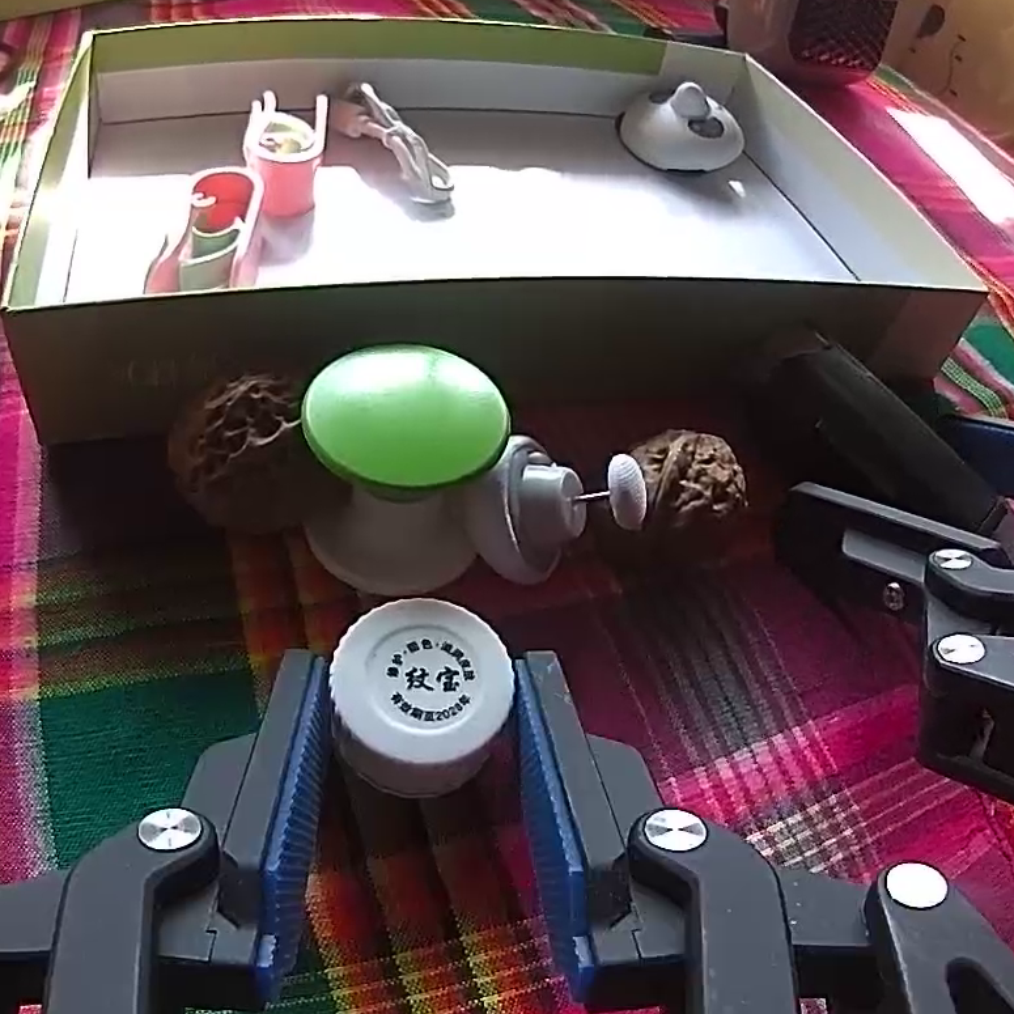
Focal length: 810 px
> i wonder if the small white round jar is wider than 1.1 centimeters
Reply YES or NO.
YES
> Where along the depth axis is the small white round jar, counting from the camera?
11.1 centimeters
